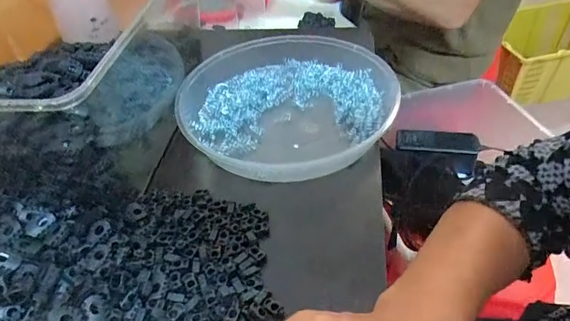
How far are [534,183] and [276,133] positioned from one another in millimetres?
242

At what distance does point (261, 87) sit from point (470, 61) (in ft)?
1.870

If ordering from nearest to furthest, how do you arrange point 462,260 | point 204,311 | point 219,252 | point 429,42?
point 462,260 < point 204,311 < point 219,252 < point 429,42

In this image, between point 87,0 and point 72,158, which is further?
point 87,0

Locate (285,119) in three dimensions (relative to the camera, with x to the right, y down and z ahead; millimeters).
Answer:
(1, -46, 454)

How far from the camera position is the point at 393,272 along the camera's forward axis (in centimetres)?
45.7

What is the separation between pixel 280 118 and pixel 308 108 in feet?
0.121

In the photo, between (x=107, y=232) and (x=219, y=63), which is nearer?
(x=107, y=232)

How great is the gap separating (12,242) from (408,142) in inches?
22.58

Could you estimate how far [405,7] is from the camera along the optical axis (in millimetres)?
674

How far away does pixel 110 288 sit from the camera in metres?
0.294

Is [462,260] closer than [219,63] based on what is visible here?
Yes

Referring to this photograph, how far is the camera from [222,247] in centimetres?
33.5

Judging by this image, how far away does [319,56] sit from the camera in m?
0.526

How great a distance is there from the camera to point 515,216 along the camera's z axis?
0.952ft

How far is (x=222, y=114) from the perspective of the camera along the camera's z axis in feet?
1.500

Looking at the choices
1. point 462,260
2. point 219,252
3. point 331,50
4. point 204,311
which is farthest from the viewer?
point 331,50

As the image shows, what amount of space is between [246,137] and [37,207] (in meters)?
0.200

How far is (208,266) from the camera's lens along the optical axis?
0.321 meters

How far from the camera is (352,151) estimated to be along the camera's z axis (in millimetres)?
372

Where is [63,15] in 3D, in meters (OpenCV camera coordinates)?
(-0.296, -0.194, 0.542)

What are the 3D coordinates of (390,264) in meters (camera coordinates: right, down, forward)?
(0.119, 0.118, 0.458)

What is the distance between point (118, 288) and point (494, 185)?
29.2 centimetres
